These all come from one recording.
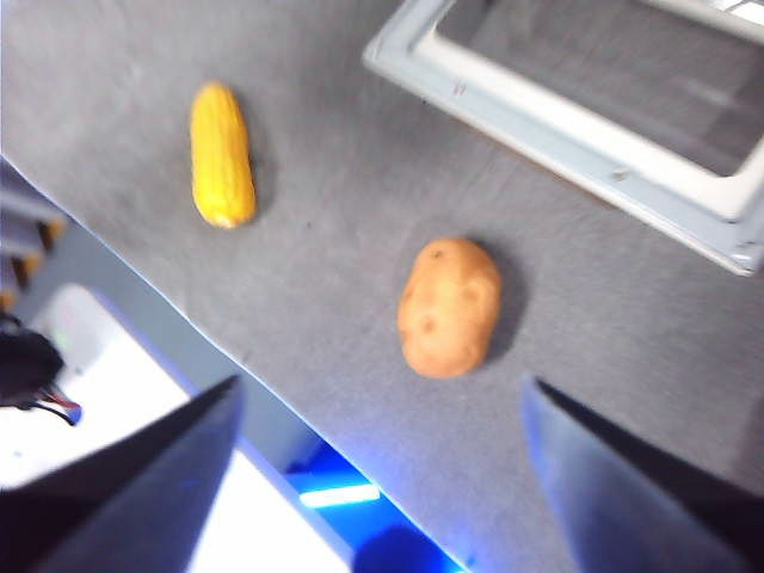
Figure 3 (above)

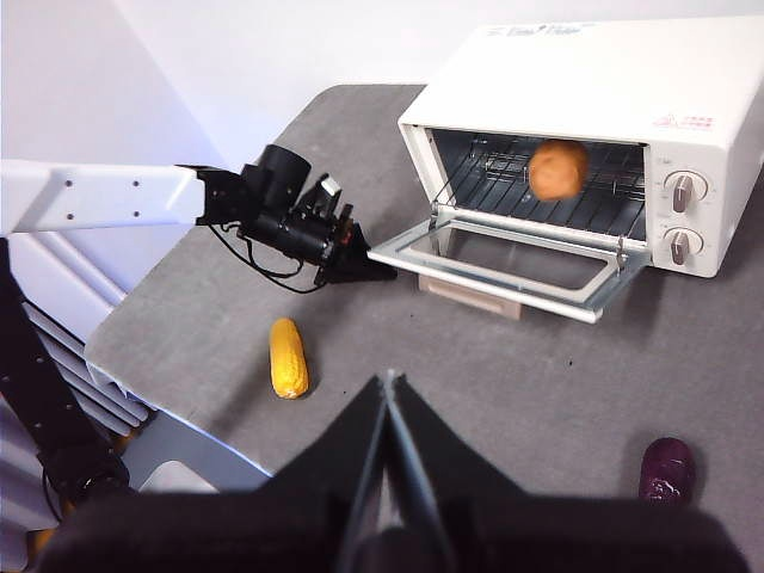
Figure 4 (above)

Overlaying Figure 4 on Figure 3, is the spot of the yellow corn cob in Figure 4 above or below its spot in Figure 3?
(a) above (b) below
b
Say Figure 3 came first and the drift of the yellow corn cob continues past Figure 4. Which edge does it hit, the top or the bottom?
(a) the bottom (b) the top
a
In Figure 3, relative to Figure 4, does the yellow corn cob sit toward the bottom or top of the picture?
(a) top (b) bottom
a
